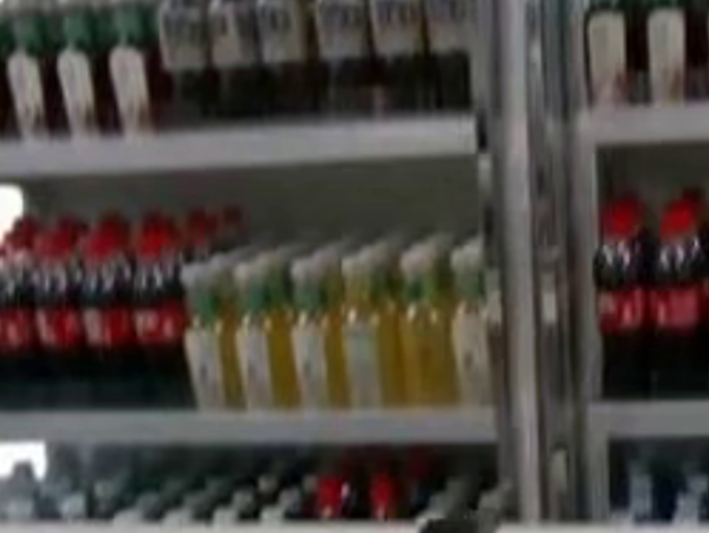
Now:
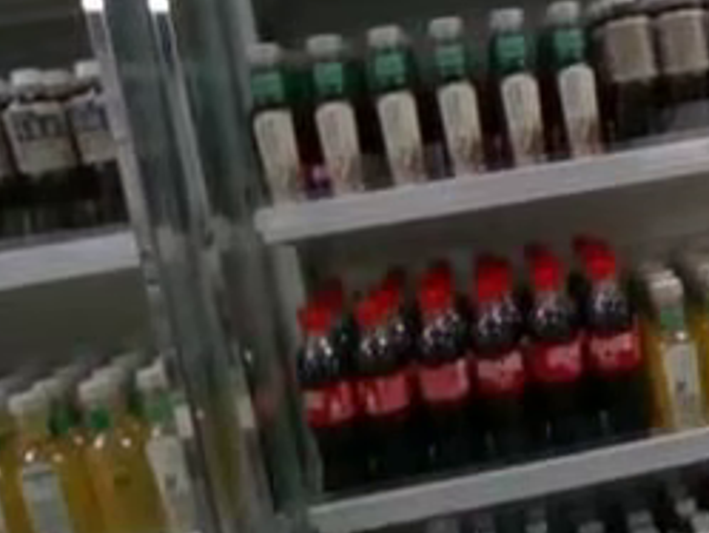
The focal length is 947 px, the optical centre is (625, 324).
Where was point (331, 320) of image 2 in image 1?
[633, 228]
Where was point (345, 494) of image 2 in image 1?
[623, 399]
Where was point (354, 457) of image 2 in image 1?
[637, 365]
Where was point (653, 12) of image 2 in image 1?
out of view
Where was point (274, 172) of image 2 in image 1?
[600, 75]
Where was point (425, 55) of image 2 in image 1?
out of view
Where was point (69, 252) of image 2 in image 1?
[411, 132]
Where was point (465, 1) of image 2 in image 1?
out of view
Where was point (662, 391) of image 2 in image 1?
out of view
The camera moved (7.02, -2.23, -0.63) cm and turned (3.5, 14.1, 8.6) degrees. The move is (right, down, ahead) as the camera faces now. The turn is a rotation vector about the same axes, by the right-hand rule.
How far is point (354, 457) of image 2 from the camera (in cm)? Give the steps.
Match in image 1: (637, 365)
Lens distortion: small
With the camera's turn undone = (637, 365) rotated by (-3.5, -14.1, -8.6) degrees = (411, 441)
Parallax in x = 411 - 354 = 57 px
Pixels from centre = 411 - 625 = -214 px
Depth = (focal length * move right - pixels from centre * move ahead) / parallax = (947 * 7.02 - (-214) * (-0.63)) / 57 = (6647.94 - 134.82) / 57 = 6513.12 / 57 = 114.3 cm
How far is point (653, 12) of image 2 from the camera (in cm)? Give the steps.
Match in image 1: out of view, so can't triangulate
Estimated depth: about 117.1 cm
